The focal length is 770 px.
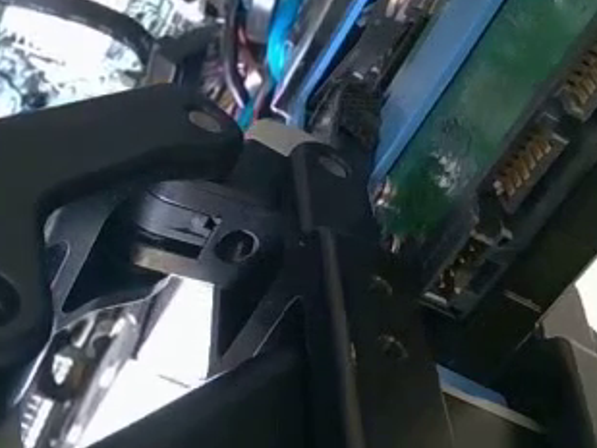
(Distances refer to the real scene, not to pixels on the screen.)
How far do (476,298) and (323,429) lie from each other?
1.66 inches

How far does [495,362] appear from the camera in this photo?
112 millimetres

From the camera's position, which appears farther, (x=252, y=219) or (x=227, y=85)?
(x=227, y=85)

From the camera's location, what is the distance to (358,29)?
17.5 centimetres

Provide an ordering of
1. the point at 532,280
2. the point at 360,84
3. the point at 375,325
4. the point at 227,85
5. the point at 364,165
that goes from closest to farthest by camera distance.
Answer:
the point at 375,325, the point at 532,280, the point at 364,165, the point at 360,84, the point at 227,85

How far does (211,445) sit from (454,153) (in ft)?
0.198

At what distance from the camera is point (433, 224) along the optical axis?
0.367 feet

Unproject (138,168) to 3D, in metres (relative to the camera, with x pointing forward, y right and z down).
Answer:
(0.094, -0.019, -0.007)

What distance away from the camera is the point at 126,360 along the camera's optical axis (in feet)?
0.883

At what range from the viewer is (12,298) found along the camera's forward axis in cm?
7.1

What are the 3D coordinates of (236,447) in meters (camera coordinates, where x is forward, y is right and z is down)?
(0.072, -0.005, 0.020)

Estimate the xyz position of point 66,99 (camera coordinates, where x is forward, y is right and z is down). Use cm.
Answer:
(37.4, -11.0, -6.0)

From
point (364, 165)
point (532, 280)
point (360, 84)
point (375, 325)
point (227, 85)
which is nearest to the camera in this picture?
point (375, 325)

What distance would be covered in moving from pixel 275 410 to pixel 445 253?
0.039m

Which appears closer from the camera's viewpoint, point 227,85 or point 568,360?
point 568,360

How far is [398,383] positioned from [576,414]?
2.7cm

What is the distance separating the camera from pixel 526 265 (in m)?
0.104

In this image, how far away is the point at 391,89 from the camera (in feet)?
0.470

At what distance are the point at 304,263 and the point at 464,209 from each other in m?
0.026

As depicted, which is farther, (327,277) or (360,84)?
(360,84)

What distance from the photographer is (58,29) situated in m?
0.344

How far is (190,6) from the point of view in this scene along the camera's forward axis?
0.253 metres
